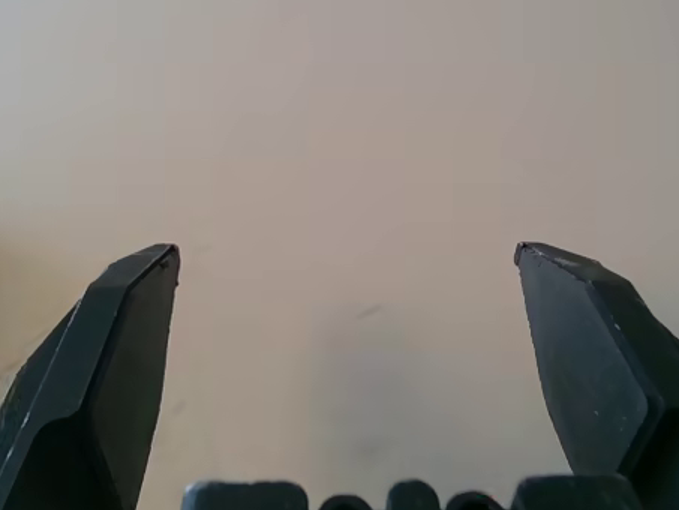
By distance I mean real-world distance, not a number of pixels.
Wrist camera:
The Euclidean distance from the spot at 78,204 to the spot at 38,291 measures 41 millimetres.
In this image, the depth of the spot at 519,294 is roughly 190 millimetres.
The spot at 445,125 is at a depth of 230 millimetres.
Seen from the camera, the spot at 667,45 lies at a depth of 235 millimetres.
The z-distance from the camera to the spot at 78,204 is 238 millimetres.
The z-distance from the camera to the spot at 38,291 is 218 millimetres.
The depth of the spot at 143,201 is 233 millimetres.
